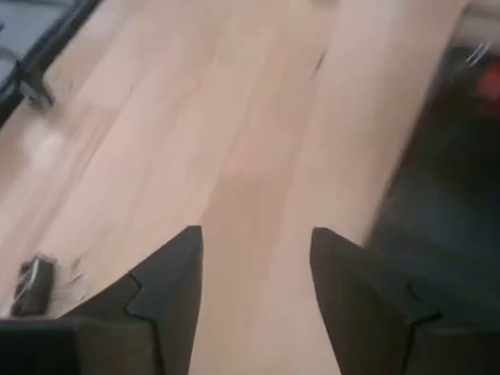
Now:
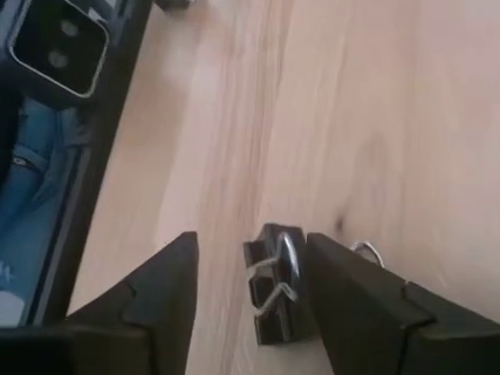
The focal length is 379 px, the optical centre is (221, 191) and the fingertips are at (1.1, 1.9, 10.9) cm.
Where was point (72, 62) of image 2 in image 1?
out of view
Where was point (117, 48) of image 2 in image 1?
out of view
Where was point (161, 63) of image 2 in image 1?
[17, 136]
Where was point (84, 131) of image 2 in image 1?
out of view
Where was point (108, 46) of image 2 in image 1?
out of view
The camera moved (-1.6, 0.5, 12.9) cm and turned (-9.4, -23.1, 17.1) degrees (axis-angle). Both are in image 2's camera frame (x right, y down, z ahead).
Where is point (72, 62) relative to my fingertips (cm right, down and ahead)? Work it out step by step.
Match in image 1: out of view, so can't triangulate
Depth ≈ 17.8 cm
Right of the camera = (x − centre x) × depth / focal length = (72 − 221) × 17.8 / 379 = -7.0 cm
Down from the camera = (y − centre y) × depth / focal length = (62 − 191) × 17.8 / 379 = -6.1 cm
From the fingertips = (right, down, depth) − fingertips = (-7.0, -6.1, 17.8) − (1.1, 1.9, 10.9) = (-8.1, -8.0, 6.9) cm
Between the fingers? no
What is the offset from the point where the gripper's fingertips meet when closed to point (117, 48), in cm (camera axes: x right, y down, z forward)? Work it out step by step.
Match in image 1: out of view, so can't triangulate
Depth ≈ 19.8 cm
Right of the camera = (x − centre x) × depth / focal length = (117 − 221) × 19.8 / 379 = -5.4 cm
Down from the camera = (y − centre y) × depth / focal length = (48 − 191) × 19.8 / 379 = -7.5 cm
From the fingertips = (right, down, depth) − fingertips = (-5.4, -7.5, 19.8) − (1.1, 1.9, 10.9) = (-6.5, -9.4, 8.9) cm
Between the fingers? no
